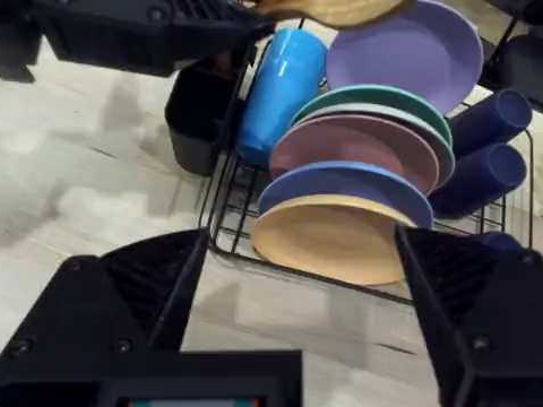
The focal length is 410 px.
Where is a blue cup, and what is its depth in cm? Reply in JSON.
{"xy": [289, 77], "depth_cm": 45.2}
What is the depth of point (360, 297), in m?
0.492
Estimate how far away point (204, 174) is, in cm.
45.0
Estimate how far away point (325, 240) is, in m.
0.434
